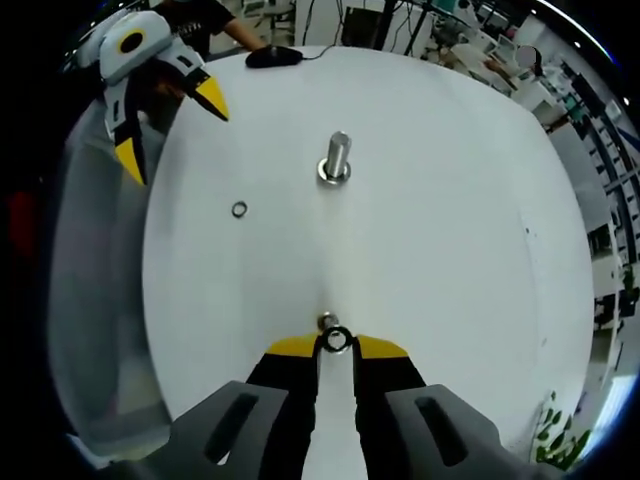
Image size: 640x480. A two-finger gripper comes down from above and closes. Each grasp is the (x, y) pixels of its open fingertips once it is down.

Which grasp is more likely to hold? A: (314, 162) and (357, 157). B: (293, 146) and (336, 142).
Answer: A

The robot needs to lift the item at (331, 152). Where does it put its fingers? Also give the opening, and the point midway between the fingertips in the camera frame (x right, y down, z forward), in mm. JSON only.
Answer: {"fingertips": [[316, 157], [356, 165]], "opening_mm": 39, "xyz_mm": [9, -81, 195]}

